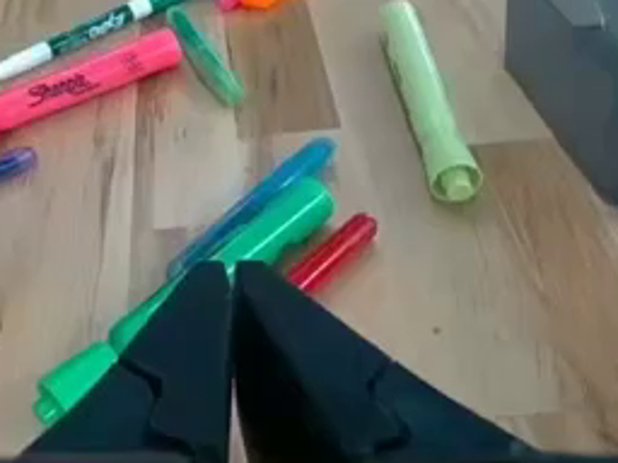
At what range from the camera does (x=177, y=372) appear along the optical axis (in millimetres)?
71

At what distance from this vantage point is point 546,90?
0.330m

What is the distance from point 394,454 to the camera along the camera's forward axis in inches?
2.39

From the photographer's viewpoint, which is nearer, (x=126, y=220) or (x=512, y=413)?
(x=512, y=413)

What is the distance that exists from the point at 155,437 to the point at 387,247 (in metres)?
0.230

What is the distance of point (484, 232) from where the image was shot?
0.293 m

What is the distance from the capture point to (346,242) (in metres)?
0.277

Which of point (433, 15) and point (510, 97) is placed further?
point (433, 15)

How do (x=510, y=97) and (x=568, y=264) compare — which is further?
(x=510, y=97)

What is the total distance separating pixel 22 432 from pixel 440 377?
12.8 cm

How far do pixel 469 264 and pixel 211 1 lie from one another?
213mm

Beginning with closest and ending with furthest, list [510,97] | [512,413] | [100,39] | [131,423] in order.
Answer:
[131,423], [512,413], [510,97], [100,39]

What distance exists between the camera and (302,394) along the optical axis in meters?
0.071

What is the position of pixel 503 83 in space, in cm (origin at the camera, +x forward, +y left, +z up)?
(35.5, -8.2, 6.5)

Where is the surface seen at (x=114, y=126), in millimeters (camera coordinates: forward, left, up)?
(337, 86, 46)

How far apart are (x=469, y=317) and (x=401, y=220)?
1.83 inches

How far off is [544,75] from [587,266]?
88 millimetres

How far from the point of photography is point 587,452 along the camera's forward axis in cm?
23.6

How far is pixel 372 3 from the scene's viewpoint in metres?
0.404

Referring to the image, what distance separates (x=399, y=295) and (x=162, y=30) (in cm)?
20.3

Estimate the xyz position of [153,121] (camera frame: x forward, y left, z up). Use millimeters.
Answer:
(339, 69, 49)

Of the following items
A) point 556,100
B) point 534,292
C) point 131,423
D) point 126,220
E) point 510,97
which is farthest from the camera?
point 510,97

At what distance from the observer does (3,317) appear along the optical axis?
26.3cm
